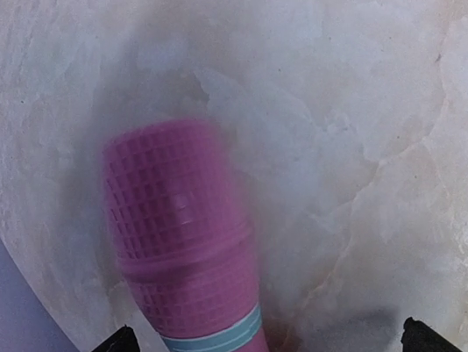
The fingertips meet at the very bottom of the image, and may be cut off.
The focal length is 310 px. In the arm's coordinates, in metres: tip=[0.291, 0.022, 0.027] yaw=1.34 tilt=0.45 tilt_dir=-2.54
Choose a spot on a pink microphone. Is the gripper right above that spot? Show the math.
Pink microphone: pixel (181, 231)
Spot straight below the gripper: (289, 313)
Offset right in the image ≈ -0.022 m
Offset up in the image ≈ 0.041 m
Image right, in the arm's axes = (cos(yaw), sin(yaw)) = (cos(1.34), sin(1.34)) = (0.229, 0.973)
Image up, in the arm's axes = (-sin(yaw), cos(yaw)) = (-0.973, 0.229)
Move = offset right × image right + offset up × image up = -0.022 × (0.229, 0.973) + 0.041 × (-0.973, 0.229) = (-0.045, -0.012) m
Target = tip + move = (0.291, 0.022) + (-0.045, -0.012) = (0.246, 0.010) m
Distance to move = √((-0.045)² + (-0.012)²) = 0.047 m
Lined up (within 0.02 m)? 0.047 ≥ 0.02, so no
